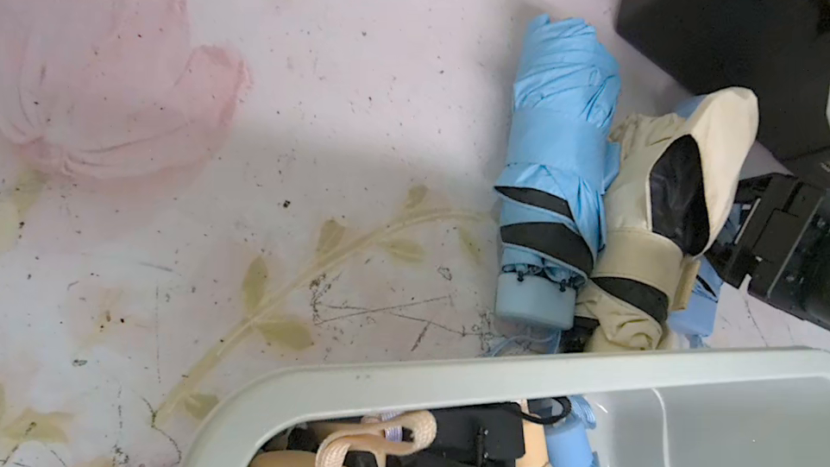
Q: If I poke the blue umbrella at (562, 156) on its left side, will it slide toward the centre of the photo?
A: No.
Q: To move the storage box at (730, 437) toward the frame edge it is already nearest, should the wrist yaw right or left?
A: Left.
